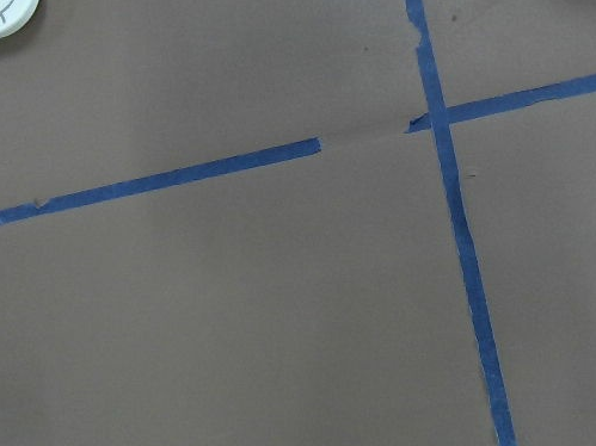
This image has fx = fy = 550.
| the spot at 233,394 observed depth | 33.7 cm. |
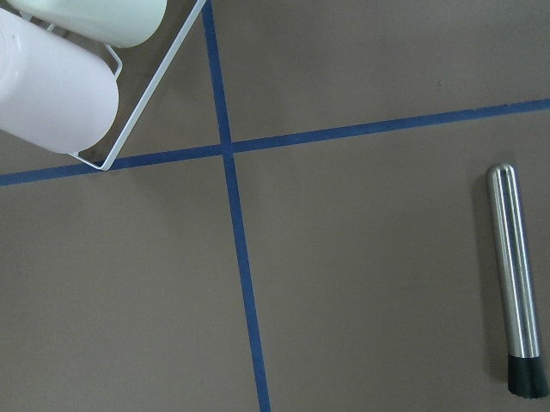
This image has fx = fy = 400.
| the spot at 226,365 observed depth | 36.5 cm. |
